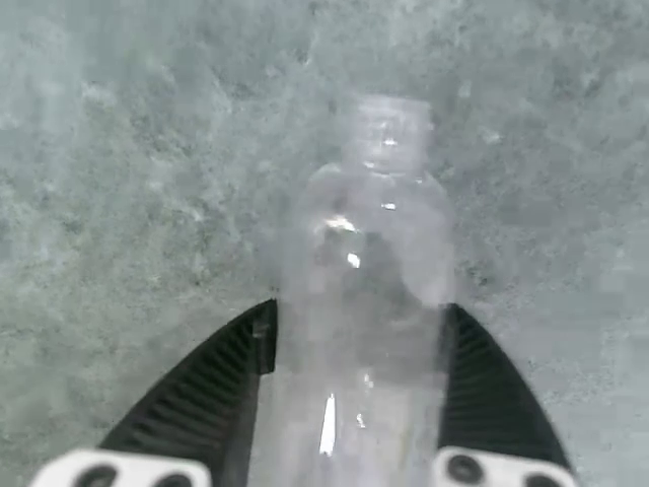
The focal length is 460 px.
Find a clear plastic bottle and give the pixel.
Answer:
[378, 234]

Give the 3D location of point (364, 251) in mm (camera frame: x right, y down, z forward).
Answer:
(9, 2, 125)

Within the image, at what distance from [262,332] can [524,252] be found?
0.08 metres

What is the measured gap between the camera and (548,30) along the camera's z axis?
114 millimetres

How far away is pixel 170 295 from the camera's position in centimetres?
13.2

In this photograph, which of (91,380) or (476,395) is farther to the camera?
(91,380)

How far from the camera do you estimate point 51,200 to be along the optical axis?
12.1 centimetres

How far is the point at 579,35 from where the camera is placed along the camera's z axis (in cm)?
11.5

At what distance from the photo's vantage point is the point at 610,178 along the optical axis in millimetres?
129

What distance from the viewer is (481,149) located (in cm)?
12.3

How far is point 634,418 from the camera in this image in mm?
160

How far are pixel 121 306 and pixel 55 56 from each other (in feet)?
0.22

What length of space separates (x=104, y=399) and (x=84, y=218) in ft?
0.19

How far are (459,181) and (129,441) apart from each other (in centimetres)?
9.9

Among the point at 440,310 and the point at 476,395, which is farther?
the point at 440,310

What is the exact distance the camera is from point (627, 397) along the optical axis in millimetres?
157

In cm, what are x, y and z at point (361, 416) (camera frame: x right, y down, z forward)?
(0.9, 5.2, 13.9)
